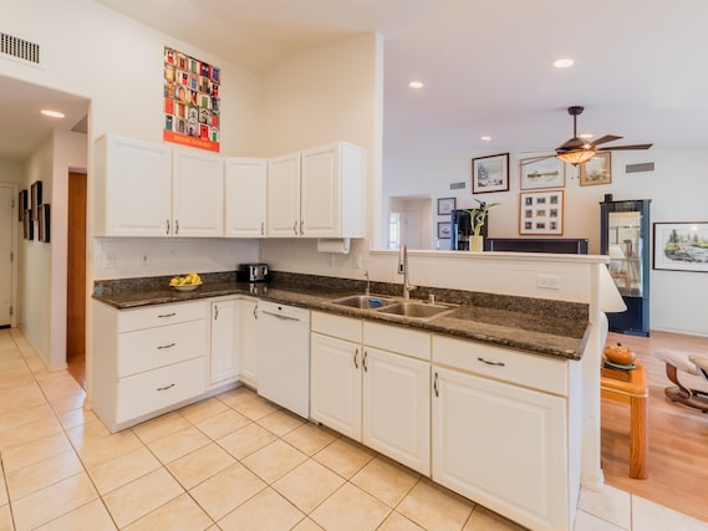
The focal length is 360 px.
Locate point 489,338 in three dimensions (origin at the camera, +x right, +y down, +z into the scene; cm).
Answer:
(62, 34, 164)

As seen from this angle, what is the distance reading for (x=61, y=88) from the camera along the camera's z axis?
255 centimetres

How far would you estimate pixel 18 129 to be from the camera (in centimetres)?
348

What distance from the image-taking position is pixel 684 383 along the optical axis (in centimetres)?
353

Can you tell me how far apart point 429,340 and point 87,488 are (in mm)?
2013

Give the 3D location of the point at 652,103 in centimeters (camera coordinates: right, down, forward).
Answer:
(325, -176, 392)

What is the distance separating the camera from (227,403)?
2.91 metres

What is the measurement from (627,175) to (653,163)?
1.14 feet

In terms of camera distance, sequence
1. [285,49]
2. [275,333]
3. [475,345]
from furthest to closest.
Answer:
[285,49] > [275,333] > [475,345]

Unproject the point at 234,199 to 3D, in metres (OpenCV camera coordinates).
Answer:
(-1.10, -0.60, 3.23)

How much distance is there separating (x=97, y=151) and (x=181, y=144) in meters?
0.72

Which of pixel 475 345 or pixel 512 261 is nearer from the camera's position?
pixel 475 345

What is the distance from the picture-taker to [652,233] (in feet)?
18.3

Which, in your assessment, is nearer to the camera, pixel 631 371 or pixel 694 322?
pixel 631 371

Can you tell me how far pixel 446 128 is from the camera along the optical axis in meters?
5.35

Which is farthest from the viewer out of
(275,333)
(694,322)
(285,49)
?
(694,322)

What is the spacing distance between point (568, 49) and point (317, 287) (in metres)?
2.97

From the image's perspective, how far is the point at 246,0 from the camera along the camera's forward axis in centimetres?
266

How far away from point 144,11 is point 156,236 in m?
1.78

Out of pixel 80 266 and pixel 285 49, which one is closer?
pixel 285 49

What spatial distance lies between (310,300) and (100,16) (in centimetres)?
272

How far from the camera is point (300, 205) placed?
3052mm

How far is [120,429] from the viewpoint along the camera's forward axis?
2.46m
